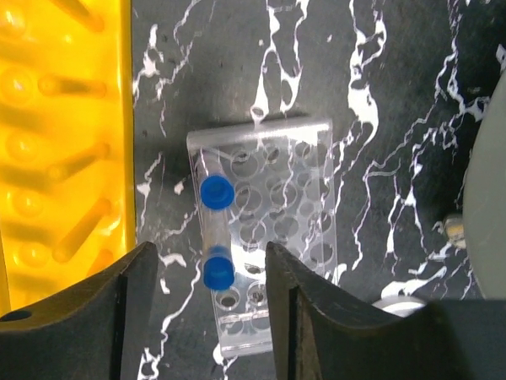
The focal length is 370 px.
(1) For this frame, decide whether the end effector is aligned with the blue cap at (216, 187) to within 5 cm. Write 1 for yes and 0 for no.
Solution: 1
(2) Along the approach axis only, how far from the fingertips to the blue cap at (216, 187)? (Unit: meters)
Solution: 0.012 m
